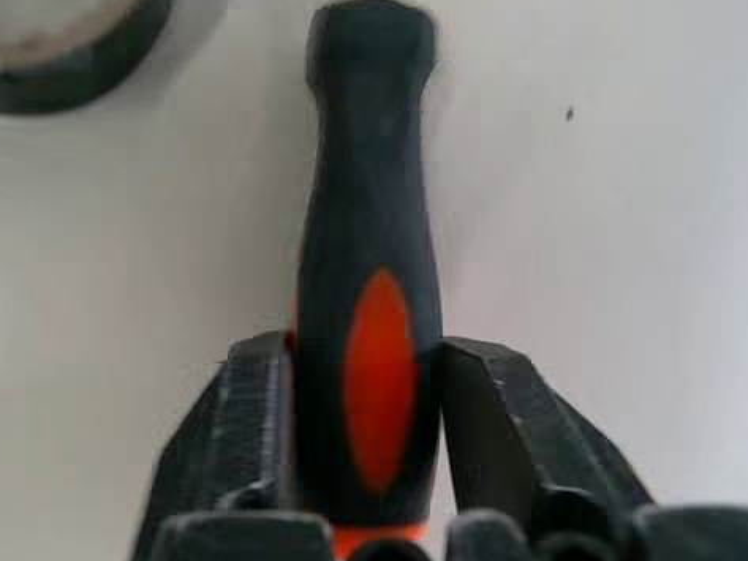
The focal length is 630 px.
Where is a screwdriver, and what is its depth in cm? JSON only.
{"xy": [369, 302], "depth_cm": 9.0}
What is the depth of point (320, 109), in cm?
10.3
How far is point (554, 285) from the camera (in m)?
0.122
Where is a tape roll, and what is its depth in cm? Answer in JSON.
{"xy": [35, 57], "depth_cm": 9.2}
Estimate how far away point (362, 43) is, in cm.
9.8
